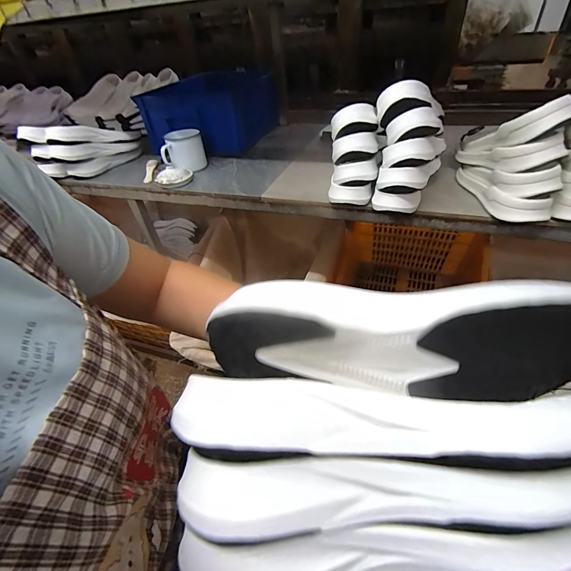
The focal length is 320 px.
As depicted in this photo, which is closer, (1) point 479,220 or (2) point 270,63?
(1) point 479,220

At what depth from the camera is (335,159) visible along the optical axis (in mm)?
646

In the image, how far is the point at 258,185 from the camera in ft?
2.71

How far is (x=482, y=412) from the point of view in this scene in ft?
0.56

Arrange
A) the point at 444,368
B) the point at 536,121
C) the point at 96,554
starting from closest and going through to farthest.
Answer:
1. the point at 96,554
2. the point at 444,368
3. the point at 536,121

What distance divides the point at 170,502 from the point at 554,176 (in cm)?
72.3

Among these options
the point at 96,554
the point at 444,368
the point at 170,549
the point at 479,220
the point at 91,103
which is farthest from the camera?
the point at 91,103

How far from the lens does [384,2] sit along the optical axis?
5.479 ft

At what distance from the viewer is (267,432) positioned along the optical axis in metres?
0.18

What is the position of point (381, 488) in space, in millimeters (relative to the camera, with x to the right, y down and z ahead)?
(57, 121, 188)

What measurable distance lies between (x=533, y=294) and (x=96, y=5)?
0.84 meters

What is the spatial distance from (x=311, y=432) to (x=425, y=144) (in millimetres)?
548

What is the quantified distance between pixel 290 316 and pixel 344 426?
0.08 meters

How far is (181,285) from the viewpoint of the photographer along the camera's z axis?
359mm

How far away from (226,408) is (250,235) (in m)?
1.11

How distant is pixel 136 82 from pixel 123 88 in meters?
0.06

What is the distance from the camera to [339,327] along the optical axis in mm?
214

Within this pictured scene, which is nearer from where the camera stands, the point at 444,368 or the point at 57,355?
the point at 57,355

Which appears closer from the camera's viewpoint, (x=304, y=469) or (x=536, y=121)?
(x=304, y=469)

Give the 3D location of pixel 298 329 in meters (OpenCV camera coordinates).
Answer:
(0.009, 0.031, 0.221)

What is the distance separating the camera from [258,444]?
182mm

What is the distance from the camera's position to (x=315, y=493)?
7.31 inches

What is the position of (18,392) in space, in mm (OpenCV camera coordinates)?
(-148, 59, 176)
